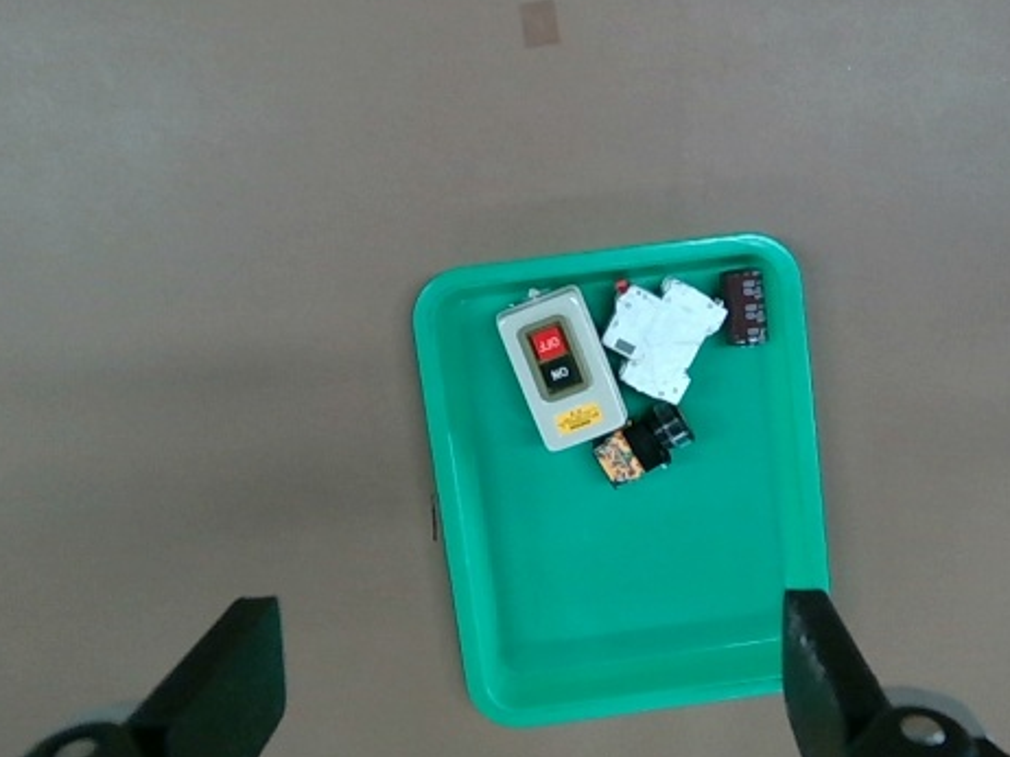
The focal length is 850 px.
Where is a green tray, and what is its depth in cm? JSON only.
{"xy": [606, 602], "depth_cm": 62.4}
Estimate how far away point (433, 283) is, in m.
0.571
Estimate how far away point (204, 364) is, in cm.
59.5
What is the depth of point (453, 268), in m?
0.591
